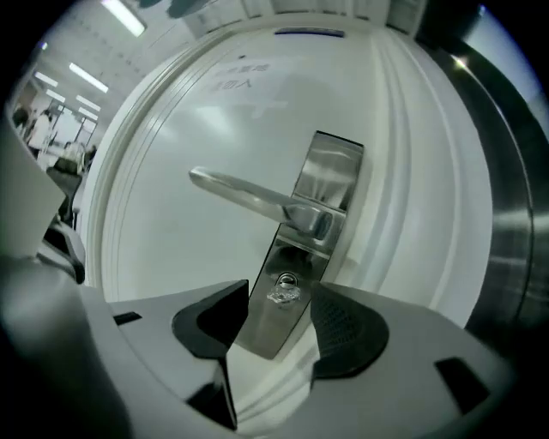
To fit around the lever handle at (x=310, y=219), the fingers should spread 2.0 cm.
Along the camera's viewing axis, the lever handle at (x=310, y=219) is 9.0 cm out.
